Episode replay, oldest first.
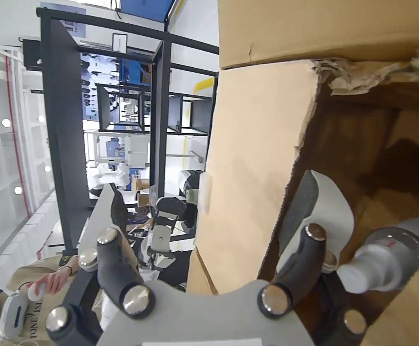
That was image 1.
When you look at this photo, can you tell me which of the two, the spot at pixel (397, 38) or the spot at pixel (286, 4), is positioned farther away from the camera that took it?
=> spot at pixel (286, 4)
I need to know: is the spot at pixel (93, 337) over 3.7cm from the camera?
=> Yes
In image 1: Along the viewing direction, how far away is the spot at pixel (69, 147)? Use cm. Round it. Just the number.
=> 64
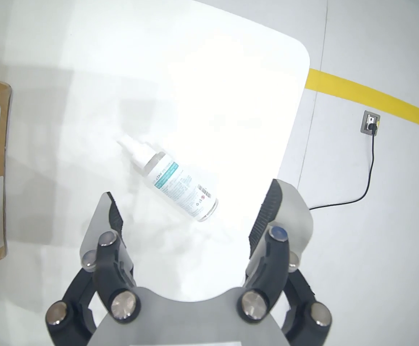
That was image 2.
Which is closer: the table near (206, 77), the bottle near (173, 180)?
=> bottle
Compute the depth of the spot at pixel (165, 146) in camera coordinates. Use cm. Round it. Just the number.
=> 23
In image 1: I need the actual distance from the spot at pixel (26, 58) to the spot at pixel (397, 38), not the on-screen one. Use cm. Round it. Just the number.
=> 435
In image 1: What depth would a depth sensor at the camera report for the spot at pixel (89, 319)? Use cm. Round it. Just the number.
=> 7
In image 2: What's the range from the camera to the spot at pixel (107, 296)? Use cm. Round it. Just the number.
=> 6
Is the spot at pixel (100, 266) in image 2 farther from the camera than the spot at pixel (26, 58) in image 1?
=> No
